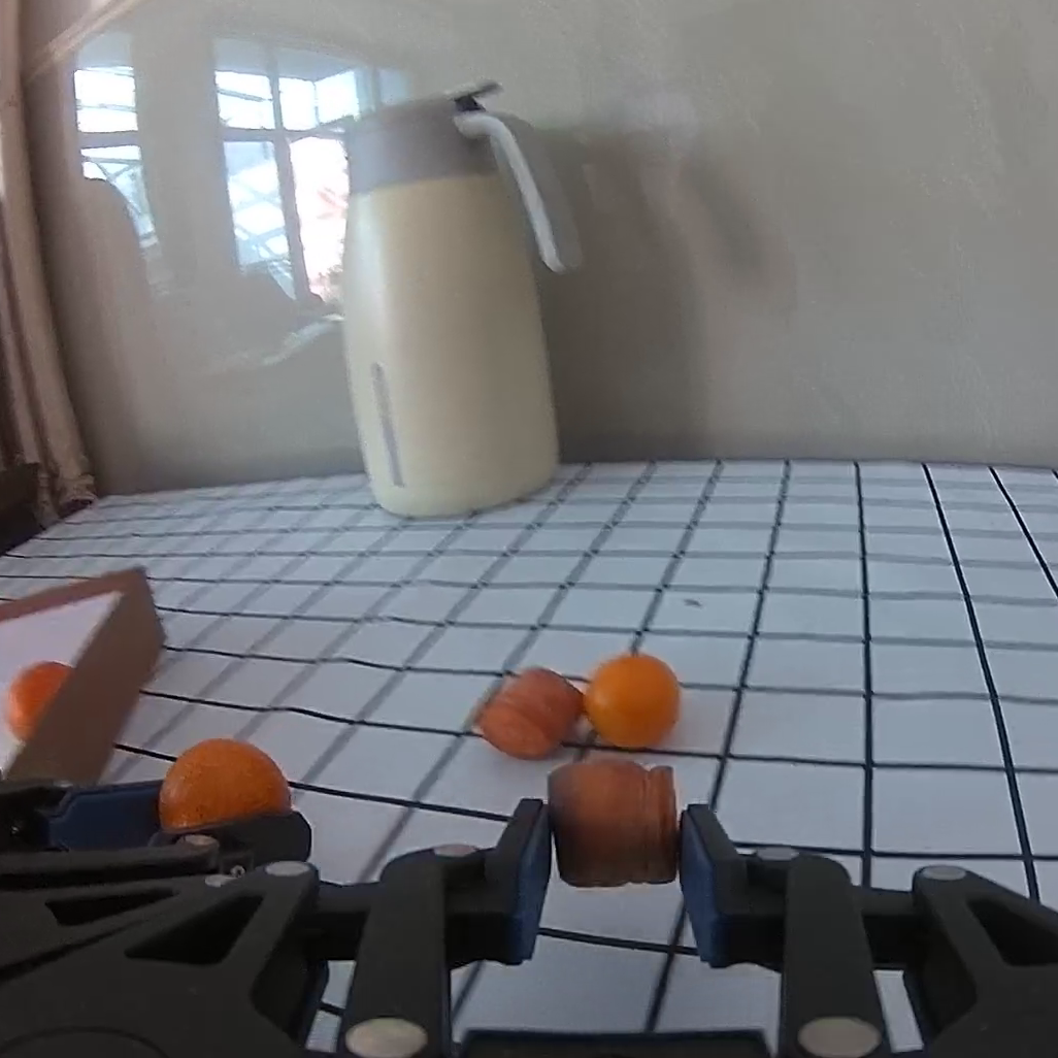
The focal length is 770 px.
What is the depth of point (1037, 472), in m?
0.466
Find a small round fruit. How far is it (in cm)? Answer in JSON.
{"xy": [224, 778], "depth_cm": 18.5}
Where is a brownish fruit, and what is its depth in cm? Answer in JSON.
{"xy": [614, 815], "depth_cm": 13.8}
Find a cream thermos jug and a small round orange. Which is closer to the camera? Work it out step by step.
Cream thermos jug: at (441, 322), depth ≈ 43.1 cm
Small round orange: at (631, 699), depth ≈ 24.8 cm
Comparison: 24.8 < 43.1
Answer: small round orange
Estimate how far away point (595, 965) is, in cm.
18.2
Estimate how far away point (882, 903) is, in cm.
8.7
